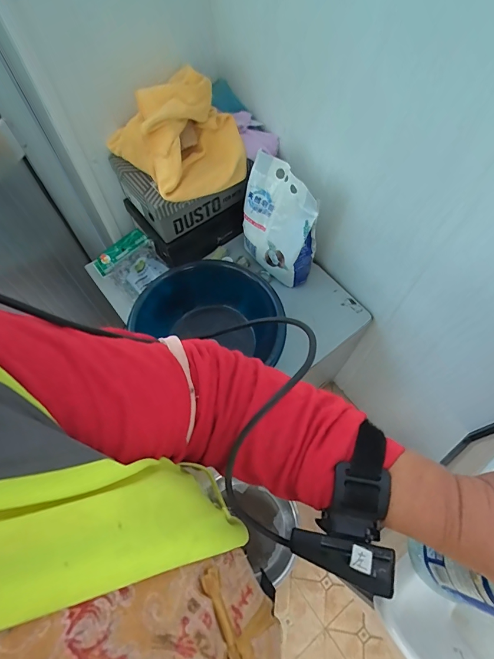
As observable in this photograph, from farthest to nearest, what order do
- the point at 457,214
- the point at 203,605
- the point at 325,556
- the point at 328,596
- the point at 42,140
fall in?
the point at 328,596, the point at 42,140, the point at 457,214, the point at 325,556, the point at 203,605

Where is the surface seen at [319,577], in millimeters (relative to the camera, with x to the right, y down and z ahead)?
(220, 749, 1077)

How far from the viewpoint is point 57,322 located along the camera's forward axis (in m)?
0.209

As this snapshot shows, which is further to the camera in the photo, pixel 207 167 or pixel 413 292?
pixel 207 167

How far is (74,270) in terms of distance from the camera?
0.971 meters

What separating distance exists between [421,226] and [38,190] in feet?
2.728

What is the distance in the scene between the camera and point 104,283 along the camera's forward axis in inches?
37.32

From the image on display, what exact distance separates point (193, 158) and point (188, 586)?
838mm

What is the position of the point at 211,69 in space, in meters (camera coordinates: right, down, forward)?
(-0.098, -0.716, 0.980)

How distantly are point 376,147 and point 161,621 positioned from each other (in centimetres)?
74.1

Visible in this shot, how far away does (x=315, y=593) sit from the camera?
1.063 m

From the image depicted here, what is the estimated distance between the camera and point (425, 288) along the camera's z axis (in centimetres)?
72.6

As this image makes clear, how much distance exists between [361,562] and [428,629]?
0.740 feet

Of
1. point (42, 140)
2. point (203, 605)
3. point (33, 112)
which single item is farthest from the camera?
point (42, 140)

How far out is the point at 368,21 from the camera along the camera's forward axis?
1.852 feet

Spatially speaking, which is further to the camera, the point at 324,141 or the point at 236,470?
the point at 324,141

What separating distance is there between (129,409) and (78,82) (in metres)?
0.587

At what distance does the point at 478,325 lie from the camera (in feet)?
2.211

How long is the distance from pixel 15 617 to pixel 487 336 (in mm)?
779

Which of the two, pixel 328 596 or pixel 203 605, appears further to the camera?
pixel 328 596

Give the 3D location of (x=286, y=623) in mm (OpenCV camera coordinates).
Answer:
(113, 847, 1027)

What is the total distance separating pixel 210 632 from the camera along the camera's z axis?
172mm

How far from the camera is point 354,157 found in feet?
2.358
